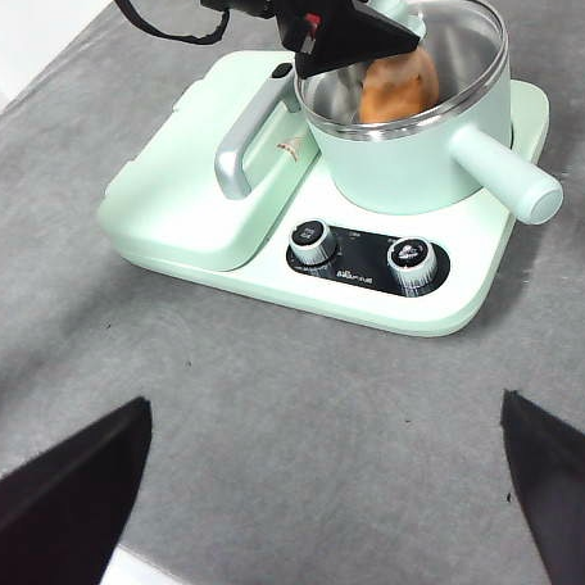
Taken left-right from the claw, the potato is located 51 millimeters to the right.
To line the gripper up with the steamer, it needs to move 52 millimeters to the right.
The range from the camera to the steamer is 403 millimeters.
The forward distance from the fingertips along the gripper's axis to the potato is 340 millimeters.
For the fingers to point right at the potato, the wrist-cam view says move up.
